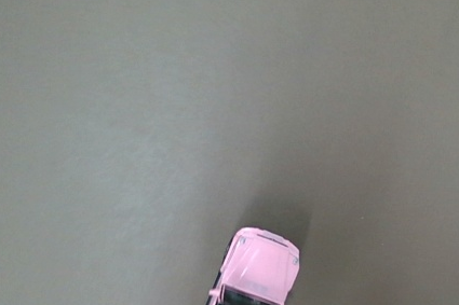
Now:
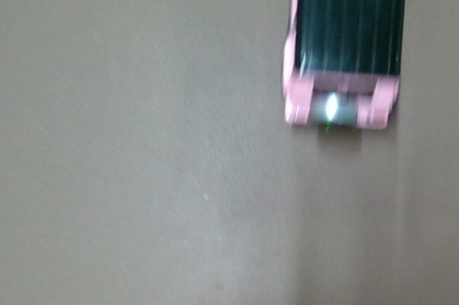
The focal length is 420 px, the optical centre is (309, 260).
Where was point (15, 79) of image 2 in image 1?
out of view
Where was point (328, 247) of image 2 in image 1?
out of view
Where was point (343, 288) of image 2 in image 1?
out of view
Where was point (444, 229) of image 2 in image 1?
out of view
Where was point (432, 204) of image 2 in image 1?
out of view
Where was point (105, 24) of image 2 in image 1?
out of view
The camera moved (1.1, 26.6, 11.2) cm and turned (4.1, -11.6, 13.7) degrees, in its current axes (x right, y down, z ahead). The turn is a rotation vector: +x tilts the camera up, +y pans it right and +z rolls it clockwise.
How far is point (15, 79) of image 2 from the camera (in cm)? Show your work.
In image 1: out of view, so can't triangulate
Estimated depth: about 20.6 cm
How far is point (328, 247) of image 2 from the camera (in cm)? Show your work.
In image 1: out of view, so can't triangulate
Estimated depth: about 21.7 cm
